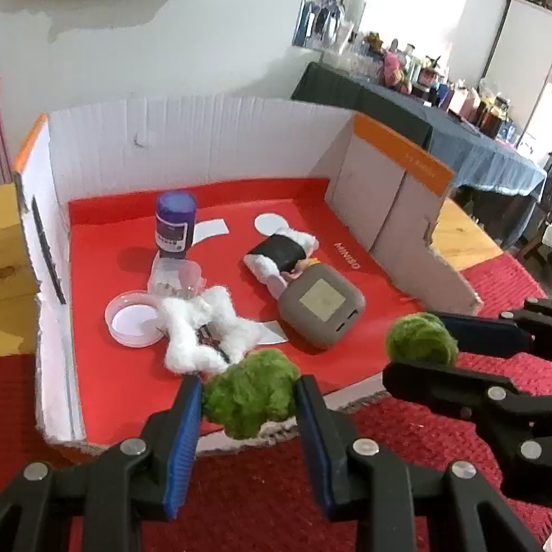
Is the cardboard box at (385, 191) closer to the image's left edge than to its right edge?
(a) yes (b) no

(b) no

Would someone who claims the purple jar lies right of the image centre be mistaken?
(a) no (b) yes

(b) yes

